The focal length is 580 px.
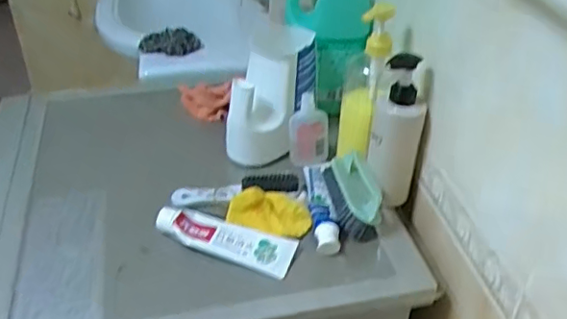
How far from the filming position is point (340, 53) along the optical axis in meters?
0.955

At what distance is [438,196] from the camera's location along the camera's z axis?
77.5cm

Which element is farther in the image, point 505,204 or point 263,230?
point 263,230

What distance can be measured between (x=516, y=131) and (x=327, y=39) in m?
0.428

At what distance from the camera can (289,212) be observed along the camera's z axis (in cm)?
80.1

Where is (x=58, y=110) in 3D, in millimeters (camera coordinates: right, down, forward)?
(-401, -86, 1026)

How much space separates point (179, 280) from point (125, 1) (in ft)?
3.237

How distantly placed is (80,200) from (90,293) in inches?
7.27

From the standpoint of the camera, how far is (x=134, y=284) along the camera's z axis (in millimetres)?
725

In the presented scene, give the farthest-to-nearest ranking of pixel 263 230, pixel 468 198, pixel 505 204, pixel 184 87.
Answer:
pixel 184 87 > pixel 263 230 > pixel 468 198 > pixel 505 204

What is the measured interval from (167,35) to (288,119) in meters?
0.471

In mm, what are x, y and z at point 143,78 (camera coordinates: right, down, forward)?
(-289, -168, 1193)

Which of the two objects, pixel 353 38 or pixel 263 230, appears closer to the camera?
pixel 263 230

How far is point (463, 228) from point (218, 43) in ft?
4.147

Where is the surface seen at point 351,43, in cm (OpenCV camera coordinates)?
(11.2, -19.1, 95.2)

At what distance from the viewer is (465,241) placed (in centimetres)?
71.0

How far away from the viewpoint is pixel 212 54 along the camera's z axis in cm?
180.6

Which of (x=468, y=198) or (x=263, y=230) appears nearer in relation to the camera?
(x=468, y=198)

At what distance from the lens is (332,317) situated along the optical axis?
698mm

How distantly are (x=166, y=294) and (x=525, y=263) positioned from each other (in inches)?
16.59

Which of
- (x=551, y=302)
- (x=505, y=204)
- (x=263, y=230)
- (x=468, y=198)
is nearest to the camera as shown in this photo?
(x=551, y=302)

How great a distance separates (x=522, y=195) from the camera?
0.580 metres

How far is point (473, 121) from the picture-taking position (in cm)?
66.2
